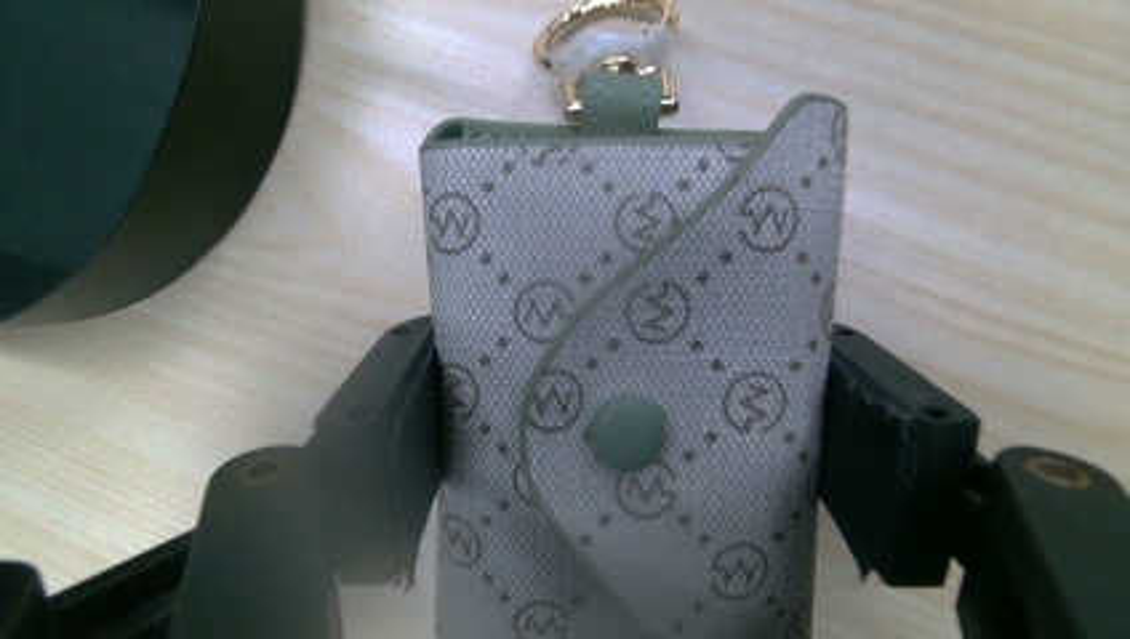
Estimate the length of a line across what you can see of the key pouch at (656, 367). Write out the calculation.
Physical size ~ 5.2 cm
Edge pixels: (443, 367), (824, 367)
Apparent size = 824 - 443 = 381 px
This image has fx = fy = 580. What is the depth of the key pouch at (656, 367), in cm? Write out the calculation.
Depth = focal length * physical size / apparent size = 580 * 5.2 / 381 = 7.9 cm
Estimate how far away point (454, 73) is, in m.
0.125
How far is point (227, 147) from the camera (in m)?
0.118
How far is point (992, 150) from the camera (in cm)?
11.5
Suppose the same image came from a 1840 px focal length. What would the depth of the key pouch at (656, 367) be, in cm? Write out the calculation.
Depth = focal length * physical size / apparent size = 1840 * 5.2 / 381 = 25.1 cm
